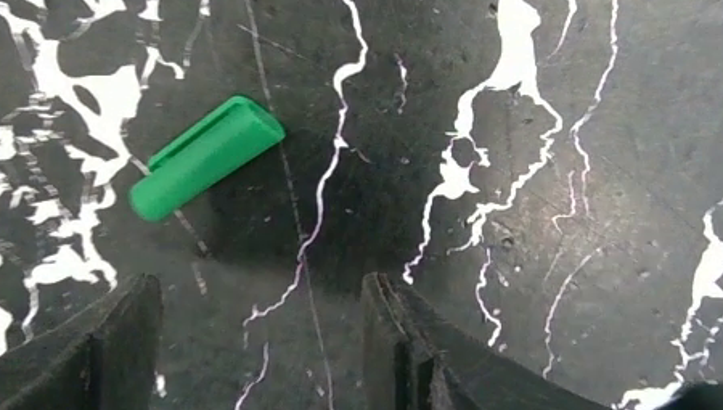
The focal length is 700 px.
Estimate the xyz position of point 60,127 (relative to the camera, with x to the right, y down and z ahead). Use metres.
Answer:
(-0.078, -0.020, 0.173)

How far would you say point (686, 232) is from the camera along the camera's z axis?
17.0cm

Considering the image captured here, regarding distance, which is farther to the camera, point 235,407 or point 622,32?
point 235,407

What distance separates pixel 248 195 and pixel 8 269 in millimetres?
76

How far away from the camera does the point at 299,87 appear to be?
0.165 meters

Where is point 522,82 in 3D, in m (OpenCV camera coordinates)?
(0.036, -0.028, 0.161)

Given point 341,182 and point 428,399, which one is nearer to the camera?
point 428,399

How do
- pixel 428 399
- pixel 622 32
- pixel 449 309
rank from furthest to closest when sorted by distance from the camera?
pixel 449 309 > pixel 622 32 > pixel 428 399

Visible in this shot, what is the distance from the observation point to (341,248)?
17.9 centimetres

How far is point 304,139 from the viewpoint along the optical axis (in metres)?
0.169

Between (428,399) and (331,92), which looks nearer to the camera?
(428,399)

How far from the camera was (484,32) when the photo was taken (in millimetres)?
158

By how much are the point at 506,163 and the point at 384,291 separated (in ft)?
0.176

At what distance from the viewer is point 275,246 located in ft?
0.592

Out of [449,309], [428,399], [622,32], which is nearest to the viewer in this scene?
[428,399]

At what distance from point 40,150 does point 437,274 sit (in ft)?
0.354

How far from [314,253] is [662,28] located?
95 millimetres

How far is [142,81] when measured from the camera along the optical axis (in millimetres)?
167

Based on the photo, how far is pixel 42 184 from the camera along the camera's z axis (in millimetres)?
179

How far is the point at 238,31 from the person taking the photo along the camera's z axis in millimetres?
161

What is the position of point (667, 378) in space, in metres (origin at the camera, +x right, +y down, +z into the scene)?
(0.078, 0.044, 0.185)

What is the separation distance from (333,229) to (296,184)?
0.015 metres

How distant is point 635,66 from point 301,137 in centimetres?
7.7
